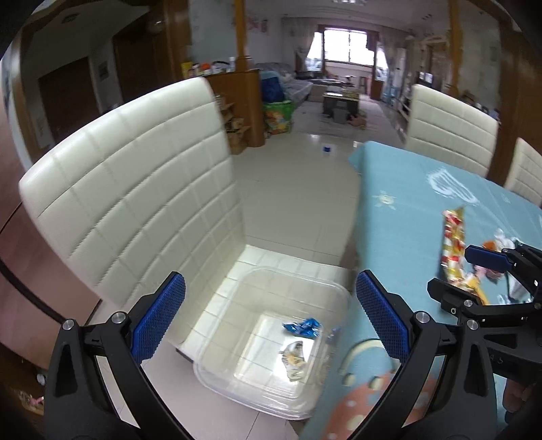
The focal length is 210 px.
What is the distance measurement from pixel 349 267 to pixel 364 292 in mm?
728

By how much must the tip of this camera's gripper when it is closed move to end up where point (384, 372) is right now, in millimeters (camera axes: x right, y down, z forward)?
(112, 118, 9)

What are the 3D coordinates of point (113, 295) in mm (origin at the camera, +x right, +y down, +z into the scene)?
(-238, 118, 234)

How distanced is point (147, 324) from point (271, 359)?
1.455ft

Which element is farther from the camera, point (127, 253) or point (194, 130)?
point (194, 130)

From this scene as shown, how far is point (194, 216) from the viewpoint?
404 mm

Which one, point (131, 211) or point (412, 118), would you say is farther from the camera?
point (412, 118)

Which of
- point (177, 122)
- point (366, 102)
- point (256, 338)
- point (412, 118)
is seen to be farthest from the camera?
point (366, 102)

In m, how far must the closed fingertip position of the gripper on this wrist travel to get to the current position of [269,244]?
1.142

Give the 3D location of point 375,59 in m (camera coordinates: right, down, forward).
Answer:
(2.742, -4.139, 3.786)

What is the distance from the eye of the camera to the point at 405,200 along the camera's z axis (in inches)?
12.72

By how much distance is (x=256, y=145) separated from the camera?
2221 mm

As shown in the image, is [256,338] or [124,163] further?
[256,338]

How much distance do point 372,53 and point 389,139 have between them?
3.635m

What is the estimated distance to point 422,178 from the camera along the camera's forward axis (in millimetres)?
374

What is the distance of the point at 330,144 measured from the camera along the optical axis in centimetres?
225.5

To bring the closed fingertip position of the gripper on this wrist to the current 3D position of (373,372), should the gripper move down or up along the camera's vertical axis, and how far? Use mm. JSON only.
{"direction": "down", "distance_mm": 116}

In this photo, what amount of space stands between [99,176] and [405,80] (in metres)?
5.630

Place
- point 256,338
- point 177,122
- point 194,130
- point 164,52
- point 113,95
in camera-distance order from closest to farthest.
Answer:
point 177,122
point 194,130
point 256,338
point 164,52
point 113,95

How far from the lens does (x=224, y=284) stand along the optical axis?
56.8 centimetres

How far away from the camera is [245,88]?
5.861ft

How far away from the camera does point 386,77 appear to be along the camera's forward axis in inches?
154.65

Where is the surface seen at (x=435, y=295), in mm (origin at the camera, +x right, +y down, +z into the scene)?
(128, 60, 116)

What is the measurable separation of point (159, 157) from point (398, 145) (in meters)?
2.899

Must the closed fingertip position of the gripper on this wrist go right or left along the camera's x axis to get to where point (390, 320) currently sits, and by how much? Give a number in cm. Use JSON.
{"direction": "right", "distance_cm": 5.1}

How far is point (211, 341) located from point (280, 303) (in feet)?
0.684

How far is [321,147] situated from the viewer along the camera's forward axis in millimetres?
2190
